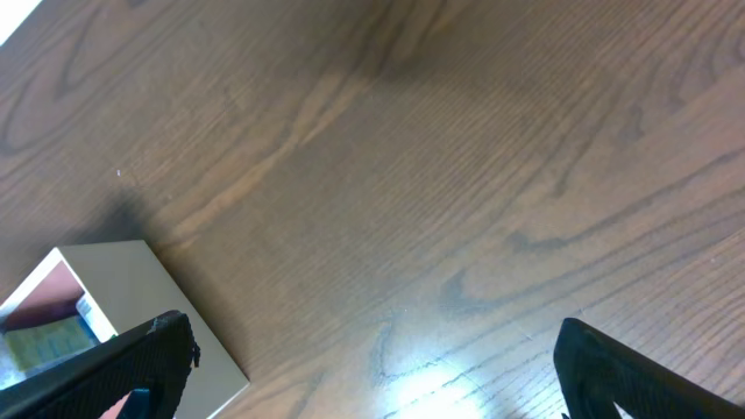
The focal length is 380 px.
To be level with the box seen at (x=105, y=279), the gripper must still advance 19 cm.
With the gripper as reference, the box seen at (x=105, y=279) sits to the left.
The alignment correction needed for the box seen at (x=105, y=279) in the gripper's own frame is 23 cm left and 12 cm down.
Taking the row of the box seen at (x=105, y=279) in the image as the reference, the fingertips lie below it.
